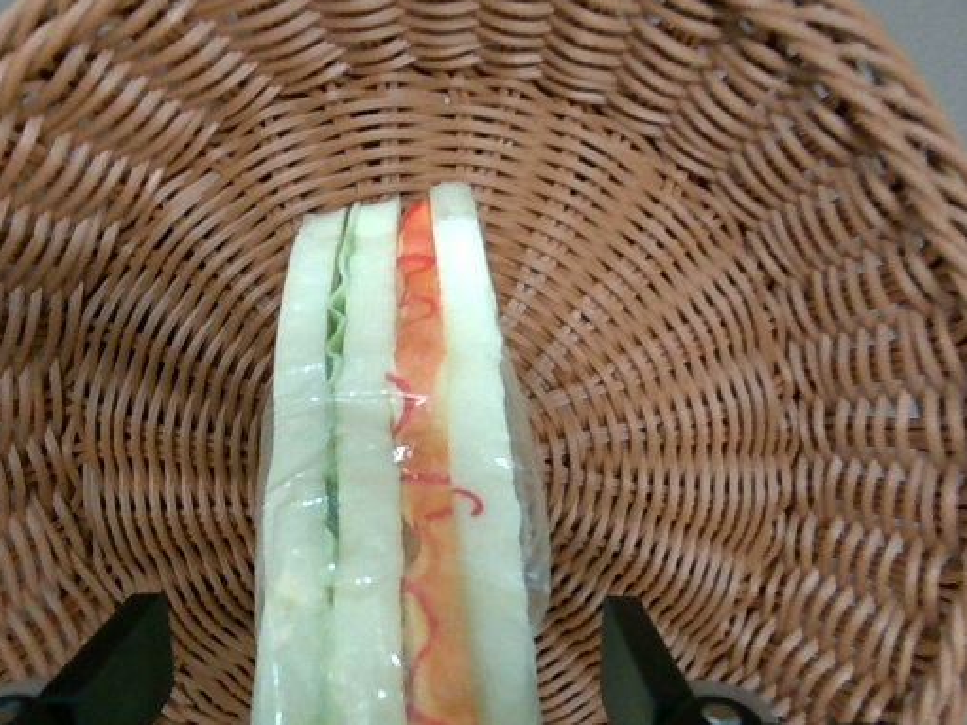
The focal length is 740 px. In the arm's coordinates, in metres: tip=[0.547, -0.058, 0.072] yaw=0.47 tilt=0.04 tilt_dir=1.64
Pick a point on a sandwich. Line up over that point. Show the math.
Sandwich: pixel (398, 534)
Spot straight below the gripper: (391, 608)
Offset right in the picture ≈ 0.004 m
Offset up in the picture ≈ 0.027 m
Picture right, in the arm's axes = (cos(yaw), sin(yaw)) = (cos(0.47), sin(0.47)) = (0.892, 0.453)
Picture up, in the arm's axes = (-sin(yaw), cos(yaw)) = (-0.453, 0.892)
Move = offset right × picture right + offset up × picture up = 0.004 × (0.892, 0.453) + 0.027 × (-0.453, 0.892) = (-0.009, 0.026) m
New position = tip + move = (0.547, -0.058) + (-0.009, 0.026) = (0.538, -0.032) m
Length of the move = √((-0.009)² + 0.026²) = 0.028 m
Lined up already (within 0.02 m)? 0.028 ≥ 0.02, so no
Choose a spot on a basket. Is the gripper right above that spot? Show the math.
Basket: pixel (744, 288)
Spot straight below the gripper: (391, 608)
Offset right in the picture ≈ 0.100 m
Offset up in the picture ≈ 0.069 m
Picture right, in the arm's axes = (cos(yaw), sin(yaw)) = (cos(0.47), sin(0.47)) = (0.892, 0.453)
Picture up, in the arm's axes = (-sin(yaw), cos(yaw)) = (-0.453, 0.892)
Move = offset right × picture right + offset up × picture up = 0.100 × (0.892, 0.453) + 0.069 × (-0.453, 0.892) = (0.058, 0.107) m
New position = tip + move = (0.547, -0.058) + (0.058, 0.107) = (0.605, 0.049) m
Length of the move = √(0.058² + 0.107²) = 0.122 m
Lined up (within 0.02 m)? 0.122 ≥ 0.02, so no
